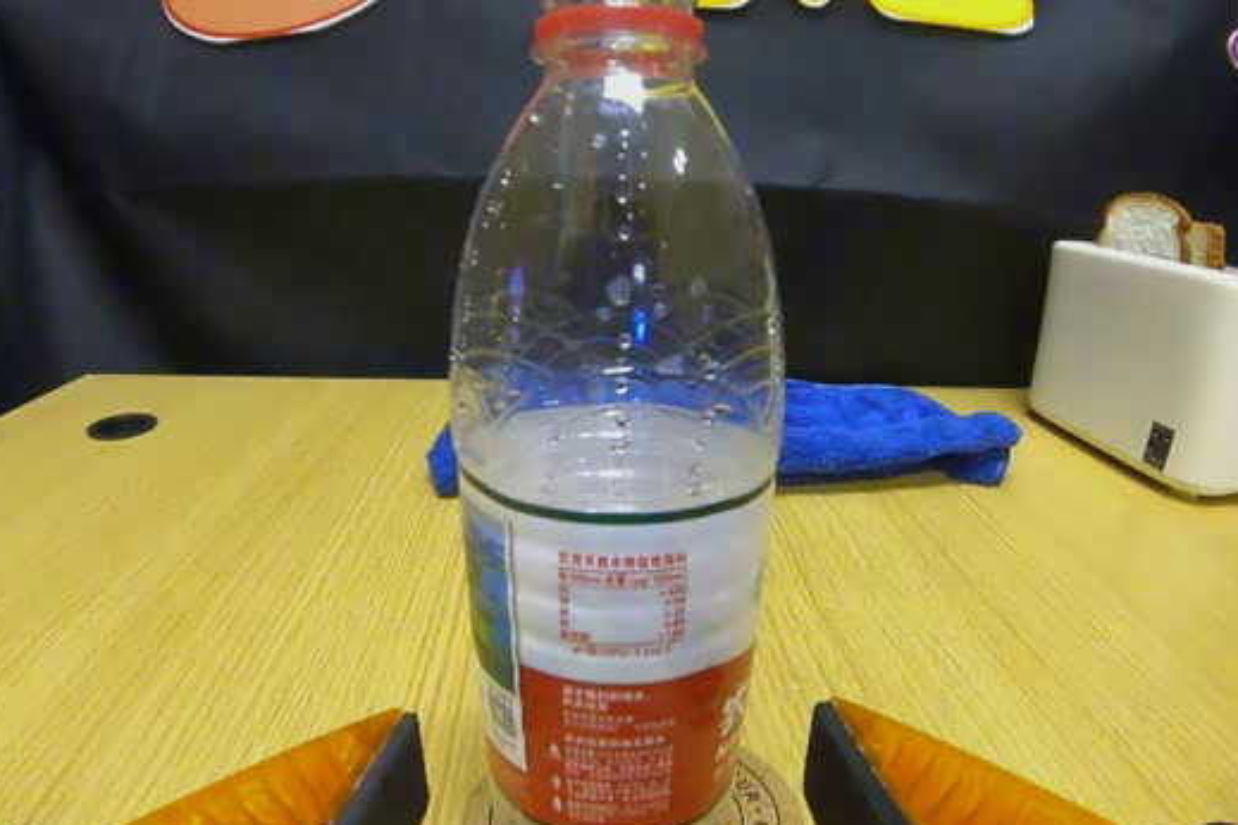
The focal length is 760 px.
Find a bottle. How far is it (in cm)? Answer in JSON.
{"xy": [619, 308], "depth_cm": 10.6}
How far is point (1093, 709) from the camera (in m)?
0.207
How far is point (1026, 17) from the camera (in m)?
0.482
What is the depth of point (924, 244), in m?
0.539
